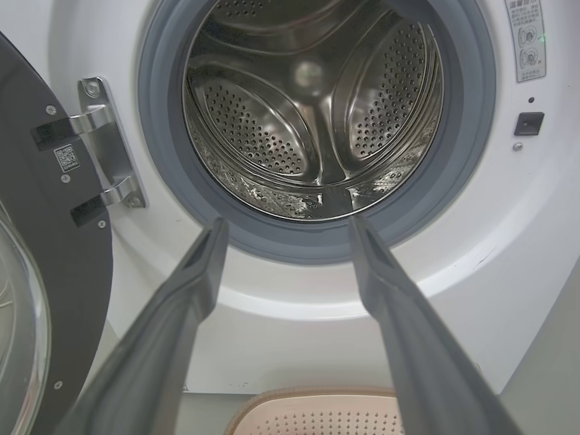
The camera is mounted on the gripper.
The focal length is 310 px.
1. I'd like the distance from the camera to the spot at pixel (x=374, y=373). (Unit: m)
It's 0.488 m away.
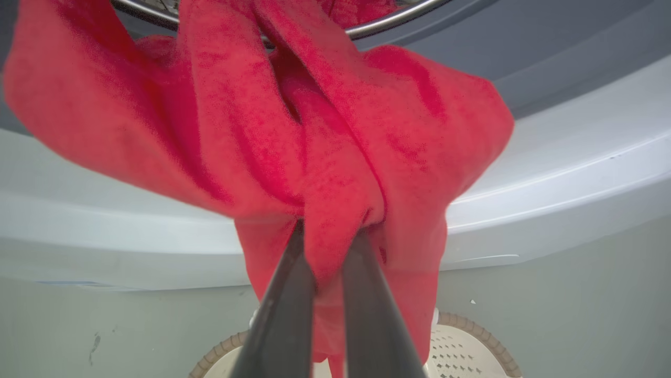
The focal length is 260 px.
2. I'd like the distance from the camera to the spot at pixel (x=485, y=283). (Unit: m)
It's 0.409 m away.
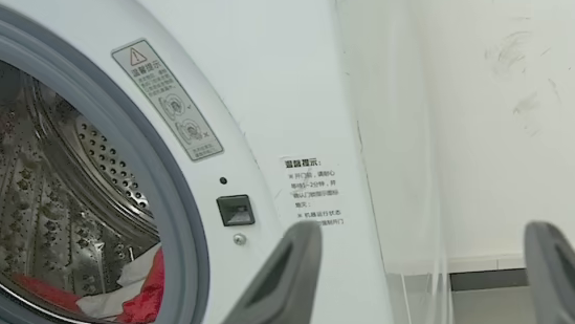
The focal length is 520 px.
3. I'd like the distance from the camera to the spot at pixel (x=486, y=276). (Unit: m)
It's 0.997 m away.
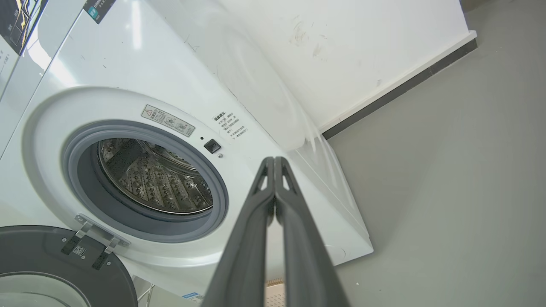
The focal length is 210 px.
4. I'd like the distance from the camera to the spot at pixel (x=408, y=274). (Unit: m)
It's 0.462 m away.
